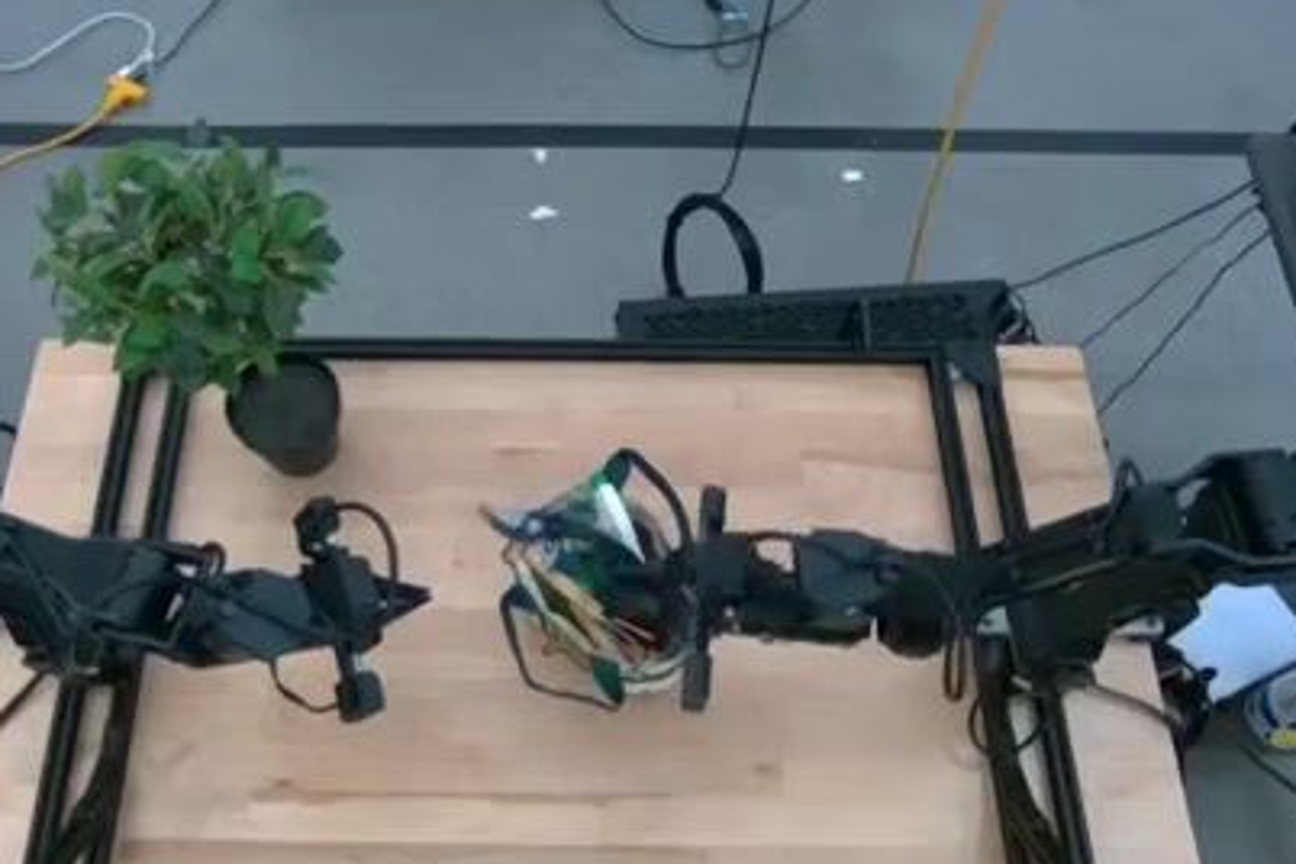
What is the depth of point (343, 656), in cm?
83.0
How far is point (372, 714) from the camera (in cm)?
80.4
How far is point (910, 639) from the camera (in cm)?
77.7
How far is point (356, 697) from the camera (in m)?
0.80
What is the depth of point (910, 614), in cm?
78.9
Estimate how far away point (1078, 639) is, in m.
0.87
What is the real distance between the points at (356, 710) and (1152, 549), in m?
0.58
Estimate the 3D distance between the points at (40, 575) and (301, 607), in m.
0.18
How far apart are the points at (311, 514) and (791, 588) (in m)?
0.39
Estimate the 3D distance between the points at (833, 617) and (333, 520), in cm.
39.8
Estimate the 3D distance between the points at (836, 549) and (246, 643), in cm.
41.7
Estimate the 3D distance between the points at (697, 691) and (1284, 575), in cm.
39.9
